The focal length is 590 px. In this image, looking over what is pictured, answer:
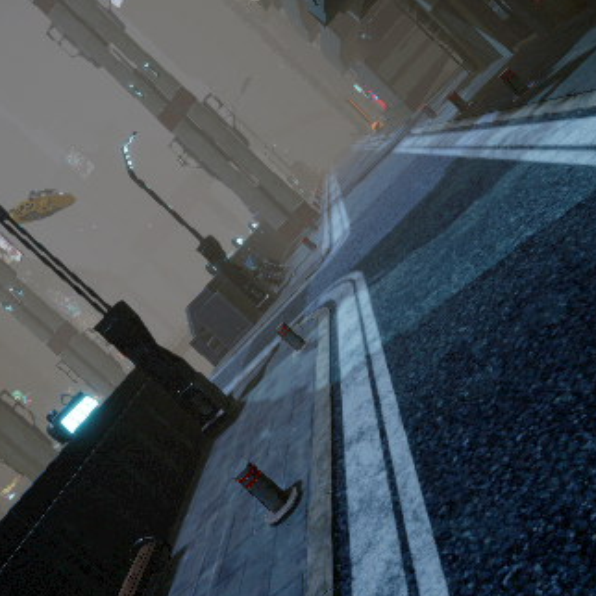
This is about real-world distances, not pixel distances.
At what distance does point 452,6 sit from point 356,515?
17.6 meters

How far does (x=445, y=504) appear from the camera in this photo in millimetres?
3896

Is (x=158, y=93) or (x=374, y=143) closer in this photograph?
(x=158, y=93)

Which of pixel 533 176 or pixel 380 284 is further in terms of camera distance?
pixel 380 284

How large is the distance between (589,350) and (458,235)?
4.56 metres

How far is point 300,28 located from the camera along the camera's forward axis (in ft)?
129

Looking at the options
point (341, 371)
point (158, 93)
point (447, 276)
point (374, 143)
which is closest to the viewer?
point (447, 276)

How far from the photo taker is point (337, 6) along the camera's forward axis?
14490mm

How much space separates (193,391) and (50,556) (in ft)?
14.6

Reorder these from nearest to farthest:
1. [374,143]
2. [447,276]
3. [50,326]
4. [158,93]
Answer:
[447,276], [158,93], [50,326], [374,143]

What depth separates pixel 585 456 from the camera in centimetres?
333

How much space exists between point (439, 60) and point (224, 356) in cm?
1970

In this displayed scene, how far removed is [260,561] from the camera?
17.3 ft

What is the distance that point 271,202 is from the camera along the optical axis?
33.8 meters

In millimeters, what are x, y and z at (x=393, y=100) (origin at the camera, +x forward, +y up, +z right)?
(33467, 10163, 4665)

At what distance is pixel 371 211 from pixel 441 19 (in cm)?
751

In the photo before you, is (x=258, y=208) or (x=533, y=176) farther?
(x=258, y=208)

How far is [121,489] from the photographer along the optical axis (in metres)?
8.13

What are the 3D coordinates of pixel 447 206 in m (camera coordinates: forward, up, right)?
(10.36, 1.43, 2.32)

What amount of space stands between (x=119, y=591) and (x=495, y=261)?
5.73m

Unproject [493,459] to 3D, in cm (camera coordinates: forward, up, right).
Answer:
(390, -104, 120)

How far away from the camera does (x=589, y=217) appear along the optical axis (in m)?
5.70

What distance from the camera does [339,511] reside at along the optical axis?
4.93 m
